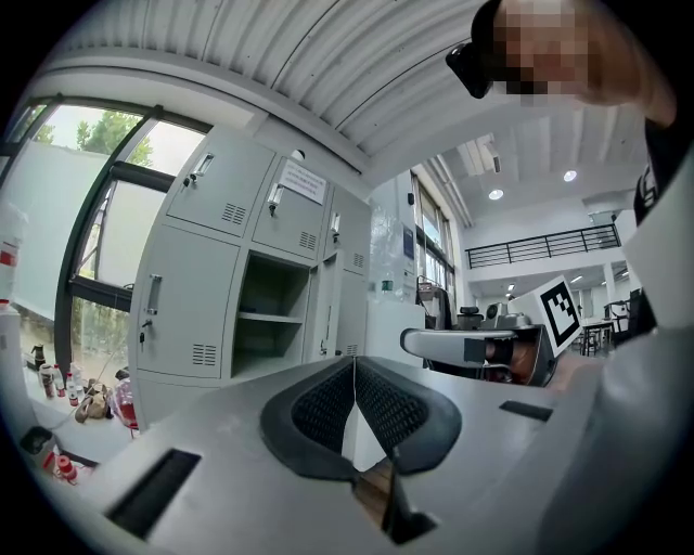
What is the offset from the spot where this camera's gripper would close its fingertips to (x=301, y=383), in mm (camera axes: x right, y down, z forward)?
(-31, -2, -41)

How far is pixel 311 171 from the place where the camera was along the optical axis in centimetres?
68.8

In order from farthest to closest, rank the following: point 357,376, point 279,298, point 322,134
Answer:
point 322,134 → point 279,298 → point 357,376

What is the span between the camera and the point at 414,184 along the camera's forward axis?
3661 millimetres

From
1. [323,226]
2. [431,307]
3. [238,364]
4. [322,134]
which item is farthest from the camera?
[431,307]

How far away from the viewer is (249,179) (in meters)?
0.497

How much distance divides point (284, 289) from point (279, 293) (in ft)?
0.224

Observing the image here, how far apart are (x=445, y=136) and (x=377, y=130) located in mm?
653

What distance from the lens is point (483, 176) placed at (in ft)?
12.719

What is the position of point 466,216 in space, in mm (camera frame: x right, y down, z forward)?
(4642, -2411, 5435)

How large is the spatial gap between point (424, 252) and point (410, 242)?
3.952 ft

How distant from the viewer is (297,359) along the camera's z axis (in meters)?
0.618

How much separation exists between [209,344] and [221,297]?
14.3 cm

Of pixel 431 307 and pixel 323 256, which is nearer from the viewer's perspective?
pixel 323 256

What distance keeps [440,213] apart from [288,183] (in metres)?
6.171

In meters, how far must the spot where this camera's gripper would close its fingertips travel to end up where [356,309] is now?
0.674

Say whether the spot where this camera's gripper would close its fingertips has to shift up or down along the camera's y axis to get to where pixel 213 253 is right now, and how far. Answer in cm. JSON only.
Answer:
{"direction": "up", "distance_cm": 12.6}

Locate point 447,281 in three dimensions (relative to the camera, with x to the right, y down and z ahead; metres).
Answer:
(2.905, 0.123, 4.426)

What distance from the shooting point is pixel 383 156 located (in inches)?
58.24

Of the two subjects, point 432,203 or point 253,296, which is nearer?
point 253,296

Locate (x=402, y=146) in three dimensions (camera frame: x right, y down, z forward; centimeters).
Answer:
(51.6, -125.6, 128.8)

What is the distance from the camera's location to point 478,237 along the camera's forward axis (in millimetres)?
5344

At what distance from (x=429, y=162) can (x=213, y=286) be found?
5235mm

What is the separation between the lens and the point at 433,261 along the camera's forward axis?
3.719 m

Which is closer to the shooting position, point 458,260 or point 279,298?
point 279,298

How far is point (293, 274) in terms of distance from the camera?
0.805 metres

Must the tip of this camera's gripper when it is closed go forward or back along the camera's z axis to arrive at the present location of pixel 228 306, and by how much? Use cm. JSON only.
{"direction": "forward", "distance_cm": 31.5}
